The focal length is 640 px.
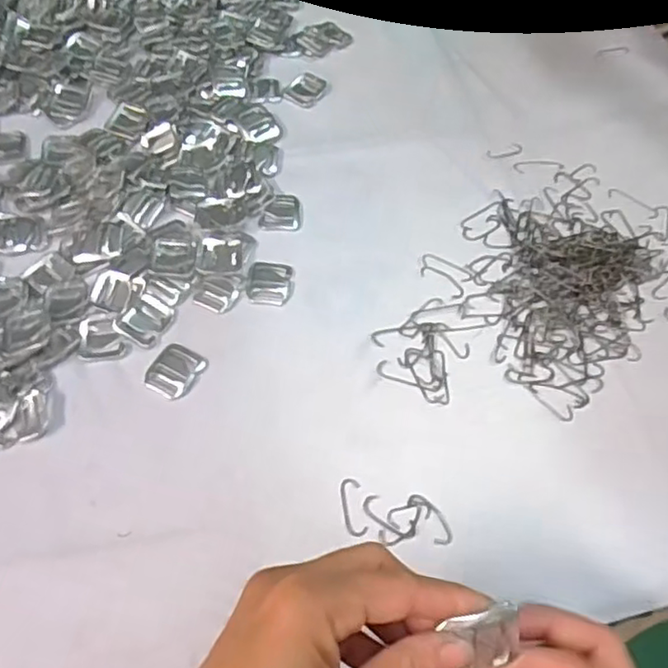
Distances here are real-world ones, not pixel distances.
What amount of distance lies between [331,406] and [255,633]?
206mm

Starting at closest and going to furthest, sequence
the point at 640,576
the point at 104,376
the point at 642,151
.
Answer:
1. the point at 640,576
2. the point at 104,376
3. the point at 642,151

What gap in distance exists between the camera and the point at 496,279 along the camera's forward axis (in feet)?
1.534

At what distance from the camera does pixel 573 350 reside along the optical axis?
1.436 feet

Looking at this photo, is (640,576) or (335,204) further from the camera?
(335,204)

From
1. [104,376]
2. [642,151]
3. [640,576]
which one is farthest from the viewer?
[642,151]

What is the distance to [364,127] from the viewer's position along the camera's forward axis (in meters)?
0.552

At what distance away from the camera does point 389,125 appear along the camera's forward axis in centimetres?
55.4

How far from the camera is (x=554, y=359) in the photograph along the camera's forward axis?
0.434 metres

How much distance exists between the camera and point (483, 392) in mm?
419

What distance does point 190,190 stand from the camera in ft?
1.610

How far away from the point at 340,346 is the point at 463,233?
0.143m

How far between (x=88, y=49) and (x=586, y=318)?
486 millimetres

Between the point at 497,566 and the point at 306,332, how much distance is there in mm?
189

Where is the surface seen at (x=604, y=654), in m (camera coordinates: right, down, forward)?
(0.114, 0.135, 0.268)

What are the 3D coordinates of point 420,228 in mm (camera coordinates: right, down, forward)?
(67, -82, 493)

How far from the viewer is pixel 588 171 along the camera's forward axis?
53.3 centimetres

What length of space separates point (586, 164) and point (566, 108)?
0.231 ft

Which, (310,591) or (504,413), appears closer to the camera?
(310,591)

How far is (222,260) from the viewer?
1.505 ft

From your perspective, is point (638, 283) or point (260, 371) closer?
point (260, 371)

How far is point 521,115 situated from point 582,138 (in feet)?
0.186

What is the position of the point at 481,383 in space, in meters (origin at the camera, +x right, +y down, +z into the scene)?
(0.098, 0.033, 0.422)
